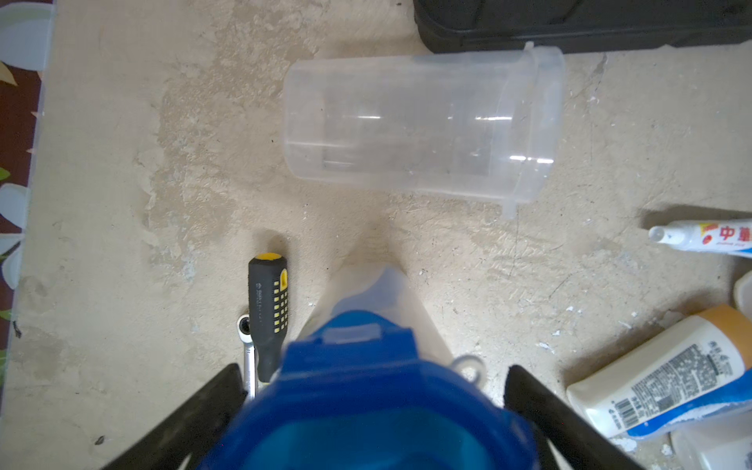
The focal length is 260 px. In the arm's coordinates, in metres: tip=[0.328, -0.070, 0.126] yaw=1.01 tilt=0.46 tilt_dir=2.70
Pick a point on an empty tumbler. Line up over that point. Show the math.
Empty tumbler: pixel (423, 126)
Spot straight below the gripper: (382, 299)
Offset right in the image ≈ 0.023 m
Offset up in the image ≈ 0.099 m
Image right, in the arm's axes = (cos(yaw), sin(yaw)) = (cos(1.01), sin(1.01)) = (0.532, 0.847)
Image up, in the arm's axes = (-sin(yaw), cos(yaw)) = (-0.847, 0.532)
Move = offset right × image right + offset up × image up = 0.023 × (0.532, 0.847) + 0.099 × (-0.847, 0.532) = (-0.072, 0.072) m
Goal = tip + move = (0.328, -0.070) + (-0.072, 0.072) = (0.256, 0.002) m
Length of the move = √((-0.072)² + 0.072²) = 0.102 m
Lined up before the move (within 0.02 m)? 0.102 ≥ 0.02, so no
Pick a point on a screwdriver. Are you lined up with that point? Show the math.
Screwdriver: pixel (268, 309)
Spot straight below the gripper: (382, 299)
Offset right in the image ≈ -0.082 m
Offset up in the image ≈ -0.002 m
Image right, in the arm's axes = (cos(yaw), sin(yaw)) = (cos(1.01), sin(1.01)) = (0.532, 0.847)
Image up, in the arm's axes = (-sin(yaw), cos(yaw)) = (-0.847, 0.532)
Move = offset right × image right + offset up × image up = -0.082 × (0.532, 0.847) + (-0.002) × (-0.847, 0.532) = (-0.042, -0.071) m
Goal = tip + move = (0.328, -0.070) + (-0.042, -0.071) = (0.286, -0.141) m
Length of the move = √((-0.042)² + (-0.071)²) = 0.082 m
Lined up (within 0.02 m)? 0.082 ≥ 0.02, so no
